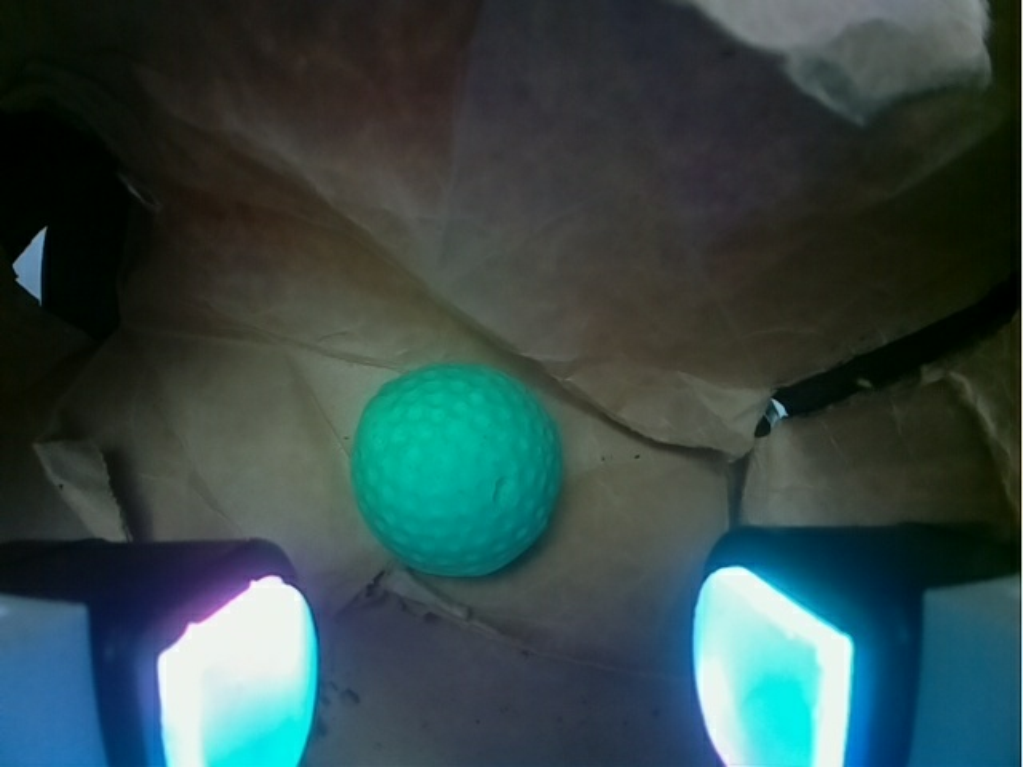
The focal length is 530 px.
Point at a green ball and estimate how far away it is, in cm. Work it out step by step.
Location: (456, 456)
Edge pixels: (457, 365), (457, 576)
Size in pixels = 576 − 365 = 211 px
Physical size ≈ 3.6 cm
Distance = focal length × physical size ÷ size in pixels = 530 × 3.6 ÷ 211 = 9.0 cm
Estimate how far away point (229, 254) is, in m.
0.109
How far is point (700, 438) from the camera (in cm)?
11.2
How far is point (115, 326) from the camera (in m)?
0.114
